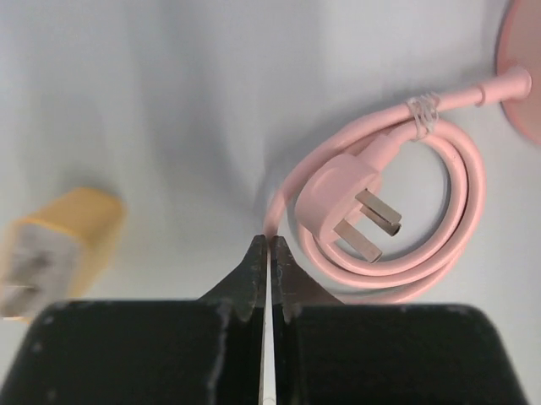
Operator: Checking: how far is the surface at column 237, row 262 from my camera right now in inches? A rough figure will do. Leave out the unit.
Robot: 7
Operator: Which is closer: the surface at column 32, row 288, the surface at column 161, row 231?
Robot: surface at column 32, row 288
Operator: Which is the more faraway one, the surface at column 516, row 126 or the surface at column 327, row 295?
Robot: surface at column 516, row 126
